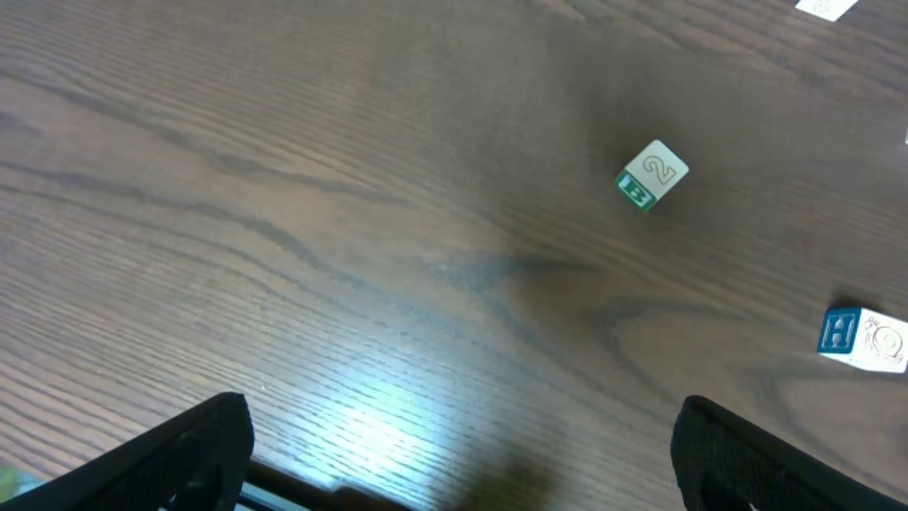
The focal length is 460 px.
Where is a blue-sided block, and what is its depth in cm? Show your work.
Location: (840, 324)
Opposite edges: (834, 352), (844, 308)
Apparent size = sqrt((844 - 834)^2 + (352 - 308)^2) = 45 px
Real size: about 2.9 cm
Depth = focal length * real size / apparent size = 460 * 2.9 / 45 = 29.6 cm
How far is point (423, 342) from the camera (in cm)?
31.5
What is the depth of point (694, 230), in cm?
31.7
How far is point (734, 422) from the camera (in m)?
0.079
